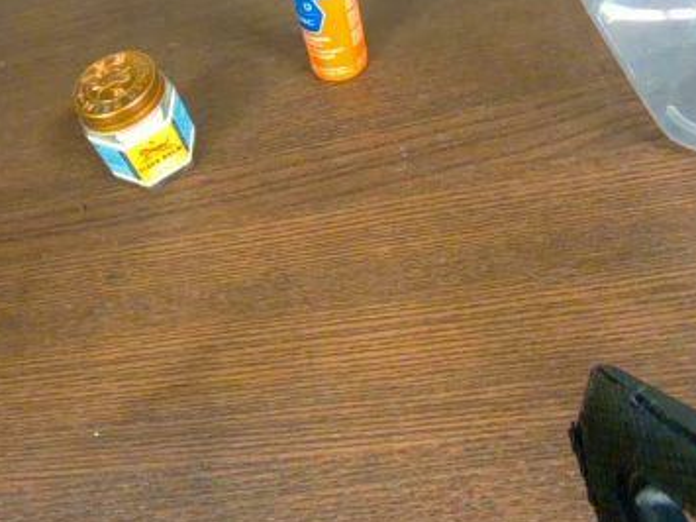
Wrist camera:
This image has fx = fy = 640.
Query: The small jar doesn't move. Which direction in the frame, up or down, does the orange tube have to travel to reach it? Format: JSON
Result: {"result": "down"}
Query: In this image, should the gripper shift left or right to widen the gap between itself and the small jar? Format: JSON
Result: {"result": "right"}
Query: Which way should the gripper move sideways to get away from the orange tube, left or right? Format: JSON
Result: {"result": "left"}
